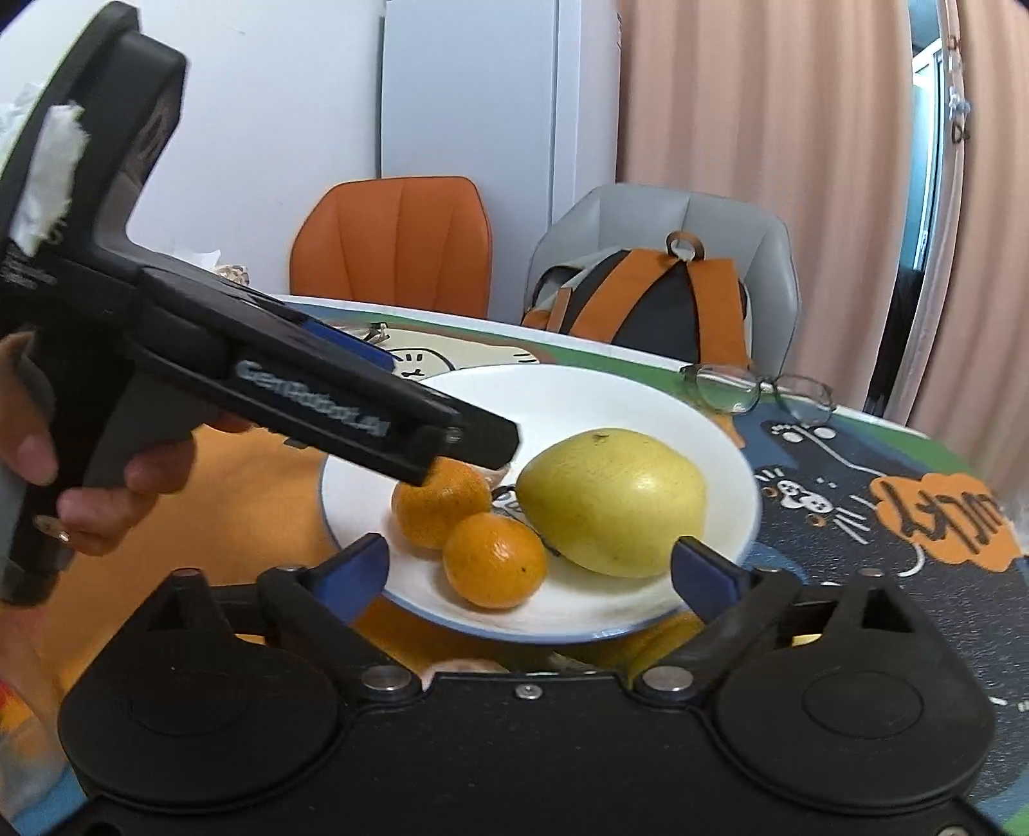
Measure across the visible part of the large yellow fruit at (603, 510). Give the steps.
True size ≈ 6.2 cm
Opposite edges: (561, 553), (669, 446)
Apparent size = √((669 − 561)² + (553 − 446)²) = 152 px
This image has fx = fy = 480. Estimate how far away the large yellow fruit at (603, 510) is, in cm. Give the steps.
Distance = focal length × true size / apparent size = 480 × 6.2 / 152 = 19.6 cm
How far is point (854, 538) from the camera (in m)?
0.229
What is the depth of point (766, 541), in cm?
23.0
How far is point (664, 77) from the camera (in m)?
1.115
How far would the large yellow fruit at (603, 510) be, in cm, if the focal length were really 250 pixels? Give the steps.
Distance = focal length × true size / apparent size = 250 × 6.2 / 152 = 10.2 cm
